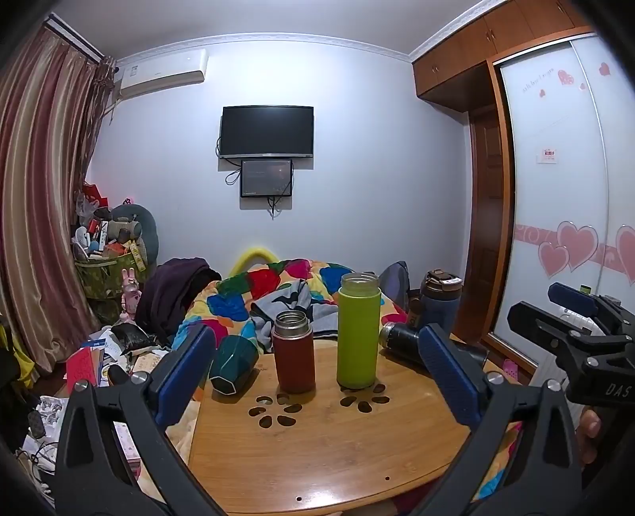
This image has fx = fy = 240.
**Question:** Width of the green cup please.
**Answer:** 2.4 inches.

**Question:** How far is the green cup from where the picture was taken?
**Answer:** 12.9 inches.

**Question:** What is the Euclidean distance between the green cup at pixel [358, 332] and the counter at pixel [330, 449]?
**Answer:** 6.6 inches.

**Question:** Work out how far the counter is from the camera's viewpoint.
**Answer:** 9.2 inches.

